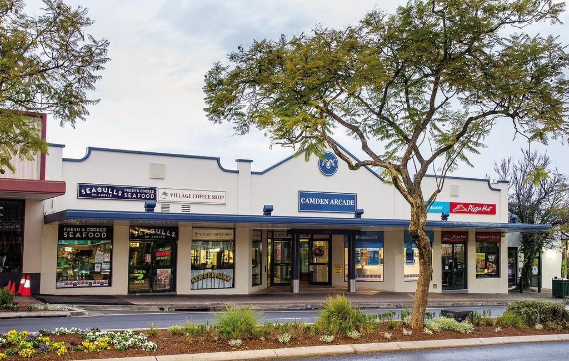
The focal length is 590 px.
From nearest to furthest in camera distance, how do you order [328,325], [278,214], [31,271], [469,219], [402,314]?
[328,325], [402,314], [31,271], [278,214], [469,219]

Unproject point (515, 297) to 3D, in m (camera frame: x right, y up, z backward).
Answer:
(11.75, -5.98, -29.80)

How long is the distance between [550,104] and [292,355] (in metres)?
9.12

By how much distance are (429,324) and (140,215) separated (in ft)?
36.8

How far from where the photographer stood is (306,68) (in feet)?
49.4

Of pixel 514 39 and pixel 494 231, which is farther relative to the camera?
pixel 494 231

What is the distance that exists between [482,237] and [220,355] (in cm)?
2478

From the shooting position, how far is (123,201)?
2353cm

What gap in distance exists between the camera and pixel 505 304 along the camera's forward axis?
88.1ft

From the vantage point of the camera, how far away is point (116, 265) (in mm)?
23281

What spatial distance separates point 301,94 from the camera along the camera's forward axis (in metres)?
15.8

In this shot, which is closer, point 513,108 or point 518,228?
point 513,108

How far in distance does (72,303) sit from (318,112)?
10661 mm

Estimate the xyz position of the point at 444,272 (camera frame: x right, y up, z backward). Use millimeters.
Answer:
(8506, -4926, -31188)

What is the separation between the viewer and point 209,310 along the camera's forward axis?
2067cm

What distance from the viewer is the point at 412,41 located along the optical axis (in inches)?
577

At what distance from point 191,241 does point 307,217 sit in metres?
5.05

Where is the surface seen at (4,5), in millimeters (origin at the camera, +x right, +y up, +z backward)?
(-6020, 3753, -12578)

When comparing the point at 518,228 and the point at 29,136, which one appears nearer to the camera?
the point at 29,136

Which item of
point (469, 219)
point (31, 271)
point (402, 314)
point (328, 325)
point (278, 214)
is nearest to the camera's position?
point (328, 325)

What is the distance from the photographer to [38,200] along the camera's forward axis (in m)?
22.2

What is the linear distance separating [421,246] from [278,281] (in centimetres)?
1623

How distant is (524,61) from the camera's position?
572 inches
